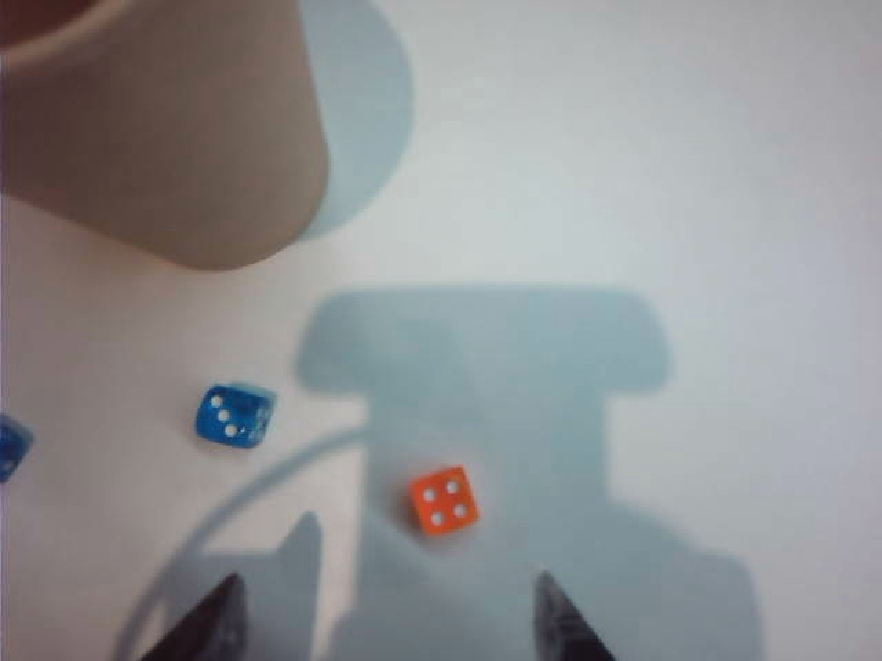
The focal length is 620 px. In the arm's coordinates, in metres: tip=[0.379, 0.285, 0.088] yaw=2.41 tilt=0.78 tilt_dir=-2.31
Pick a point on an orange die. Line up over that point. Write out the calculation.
Orange die: at (444, 501)
Going straight down, the gripper lands at: (409, 542)
Error right in the image ~ 0.008 m
Error up in the image ~ 0.010 m
Image right, in the arm's axes = (cos(yaw), sin(yaw)) = (cos(2.41), sin(2.41)) = (-0.744, 0.668)
Image up, in the arm's axes = (-sin(yaw), cos(yaw)) = (-0.668, -0.744)
Move = error right * image right + error up * image up = 0.008 * (-0.744, 0.668) + 0.010 * (-0.668, -0.744) = (-0.013, -0.002) m
Goal = tip + move = (0.379, 0.285) + (-0.013, -0.002) = (0.366, 0.283) m
Length of the move = sqrt((-0.013)**2 + (-0.002)**2) = 0.013 m
Lined up before moving (within 0.02 m)? 0.013 < 0.02, so yes
